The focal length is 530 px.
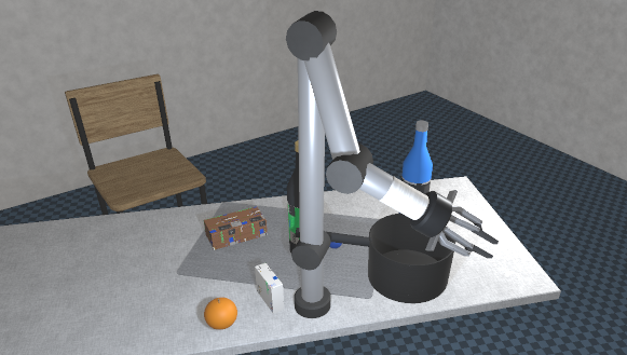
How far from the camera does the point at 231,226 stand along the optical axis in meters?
1.350

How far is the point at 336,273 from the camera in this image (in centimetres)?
125.9

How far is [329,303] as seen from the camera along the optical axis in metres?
1.142

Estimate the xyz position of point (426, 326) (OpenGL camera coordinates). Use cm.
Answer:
(51.2, -67.5, -231.4)

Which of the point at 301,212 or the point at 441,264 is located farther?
the point at 441,264

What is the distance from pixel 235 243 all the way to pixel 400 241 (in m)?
0.423

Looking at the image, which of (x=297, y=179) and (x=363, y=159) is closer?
(x=363, y=159)

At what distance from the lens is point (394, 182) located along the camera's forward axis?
867 millimetres

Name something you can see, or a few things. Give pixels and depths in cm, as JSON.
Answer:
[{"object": "box", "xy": [235, 228], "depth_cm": 134.3}, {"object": "pot", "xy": [403, 249], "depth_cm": 132.5}]

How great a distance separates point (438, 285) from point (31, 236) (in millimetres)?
1035

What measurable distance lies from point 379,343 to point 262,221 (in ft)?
3.736

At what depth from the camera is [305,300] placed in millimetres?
1132

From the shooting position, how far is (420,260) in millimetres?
1287

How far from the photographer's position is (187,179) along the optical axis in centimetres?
255.4

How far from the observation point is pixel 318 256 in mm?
1041

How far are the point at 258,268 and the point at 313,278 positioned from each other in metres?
0.143

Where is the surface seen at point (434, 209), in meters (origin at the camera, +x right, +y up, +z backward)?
(0.202, -0.054, -0.864)
